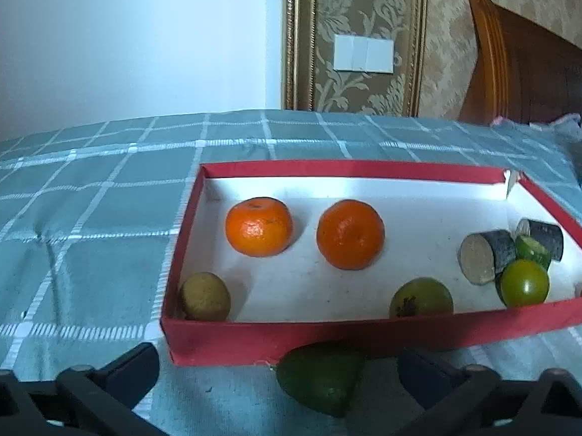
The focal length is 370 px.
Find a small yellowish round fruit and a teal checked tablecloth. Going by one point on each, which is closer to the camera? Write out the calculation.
Small yellowish round fruit: pixel (206, 296), depth: about 18.3 cm
Teal checked tablecloth: pixel (40, 249), depth: about 25.8 cm
Comparison: 18.3 < 25.8
Closer to the camera: small yellowish round fruit
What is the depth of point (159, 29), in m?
0.68
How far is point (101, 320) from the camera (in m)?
0.20
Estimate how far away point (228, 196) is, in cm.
31.6
